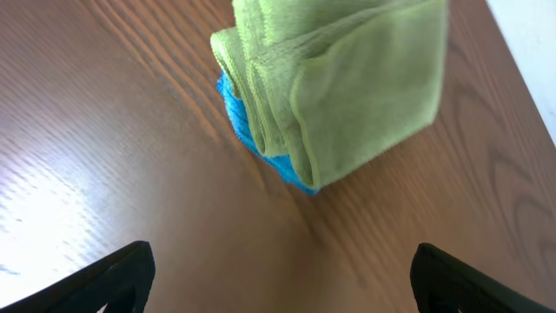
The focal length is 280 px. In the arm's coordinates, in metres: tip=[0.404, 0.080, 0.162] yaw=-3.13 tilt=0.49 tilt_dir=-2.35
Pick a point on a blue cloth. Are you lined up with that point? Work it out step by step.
Blue cloth: pixel (240, 117)
Going straight down, the gripper lands at: (211, 172)
Offset right in the picture ≈ 0.021 m
Offset up in the picture ≈ 0.050 m
Picture right, in the arm's axes = (cos(yaw), sin(yaw)) = (cos(-3.13), sin(-3.13)) = (-1.000, -0.012)
Picture up, in the arm's axes = (-sin(yaw), cos(yaw)) = (0.012, -1.000)
Move = offset right × picture right + offset up × picture up = 0.021 × (-1.000, -0.012) + 0.050 × (0.012, -1.000) = (-0.020, -0.050) m
Goal = tip + move = (0.404, 0.080) + (-0.020, -0.050) = (0.384, 0.030) m
Distance to move = √((-0.020)² + (-0.050)²) = 0.054 m
Lined up (within 0.02 m)? 0.054 ≥ 0.02, so no
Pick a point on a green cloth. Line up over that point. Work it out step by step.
Green cloth: pixel (331, 62)
Going straight down, the gripper lands at: (211, 172)
Offset right in the picture ≈ 0.063 m
Offset up in the picture ≈ 0.084 m
Picture right, in the arm's axes = (cos(yaw), sin(yaw)) = (cos(-3.13), sin(-3.13)) = (-1.000, -0.012)
Picture up, in the arm's axes = (-sin(yaw), cos(yaw)) = (0.012, -1.000)
Move = offset right × picture right + offset up × picture up = 0.063 × (-1.000, -0.012) + 0.084 × (0.012, -1.000) = (-0.062, -0.085) m
Goal = tip + move = (0.404, 0.080) + (-0.062, -0.085) = (0.342, -0.005) m
Distance to move = √((-0.062)² + (-0.085)²) = 0.105 m
Lined up already (within 0.02 m)? 0.105 ≥ 0.02, so no
